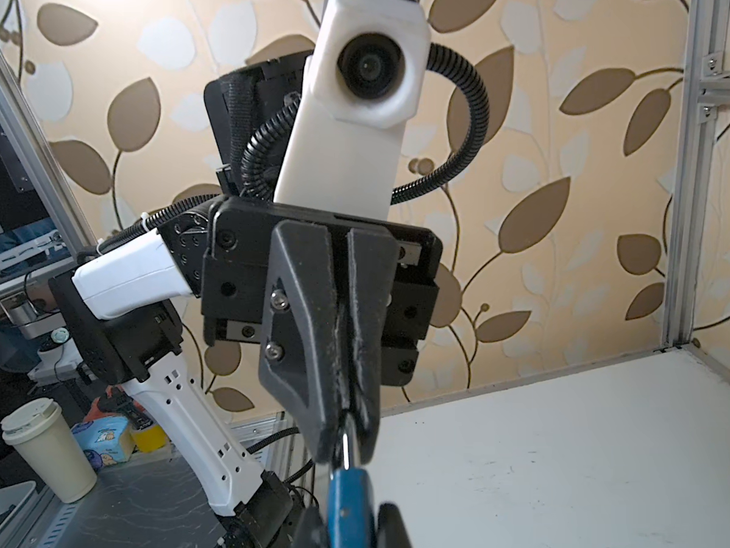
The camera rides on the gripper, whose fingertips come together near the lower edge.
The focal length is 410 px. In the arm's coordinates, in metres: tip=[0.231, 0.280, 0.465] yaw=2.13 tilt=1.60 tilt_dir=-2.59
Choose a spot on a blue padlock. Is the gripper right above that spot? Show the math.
Blue padlock: at (348, 534)
Going straight down, the gripper lands at: (349, 529)
Error right in the picture: about 0.003 m
Error up in the picture: about -0.011 m
Picture right, in the arm's axes = (cos(yaw), sin(yaw)) = (cos(2.13), sin(2.13)) = (-0.531, 0.848)
Picture up, in the arm's axes = (-sin(yaw), cos(yaw)) = (-0.848, -0.531)
Move = error right * picture right + error up * picture up = 0.003 * (-0.531, 0.848) + (-0.011) * (-0.848, -0.531) = (0.008, 0.008) m
Goal = tip + move = (0.231, 0.280) + (0.008, 0.008) = (0.239, 0.288) m
Distance to move = sqrt(0.008^2 + 0.008^2) = 0.011 m
Lined up (within 0.02 m)? 0.011 < 0.02, so yes
